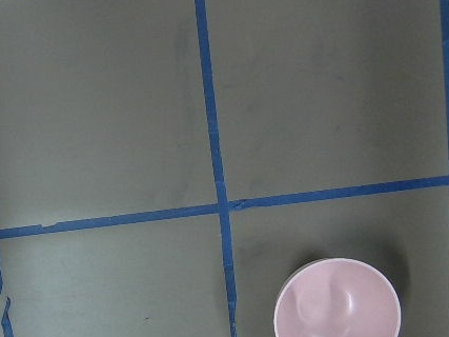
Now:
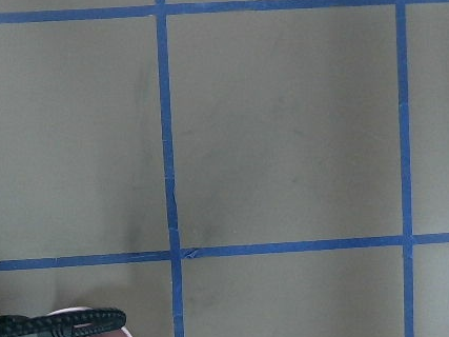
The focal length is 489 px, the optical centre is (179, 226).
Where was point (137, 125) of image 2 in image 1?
[179, 83]
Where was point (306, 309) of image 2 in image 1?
[354, 253]
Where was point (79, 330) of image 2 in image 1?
moved
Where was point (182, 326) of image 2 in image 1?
[233, 276]
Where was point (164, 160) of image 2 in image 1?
[207, 115]
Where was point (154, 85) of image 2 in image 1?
[193, 42]
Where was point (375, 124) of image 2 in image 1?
[418, 65]
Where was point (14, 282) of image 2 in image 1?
[71, 242]
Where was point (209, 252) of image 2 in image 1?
[256, 203]
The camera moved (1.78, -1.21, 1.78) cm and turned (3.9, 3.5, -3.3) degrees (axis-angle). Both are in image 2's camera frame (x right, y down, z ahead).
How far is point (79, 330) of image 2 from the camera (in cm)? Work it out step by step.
In image 1: it moved, so can't triangulate
Depth by eye ~ 40.6 cm
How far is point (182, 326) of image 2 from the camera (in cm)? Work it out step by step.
In image 1: (233, 276)
Lens distortion: small
Corrected for the turn = (233, 276) rotated by (-3.9, -3.5, 3.3) degrees = (199, 312)
Disparity in x = 199 - 182 = 17 px
Pixels from centre = 199 - 179 = 20 px
Depth = (focal length * move right - pixels from centre * move ahead) / disparity = (489 * 1.78 - 20 * 1.78) / 17 = (870.42 - 35.6) / 17 = 834.82 / 17 = 49.1 cm
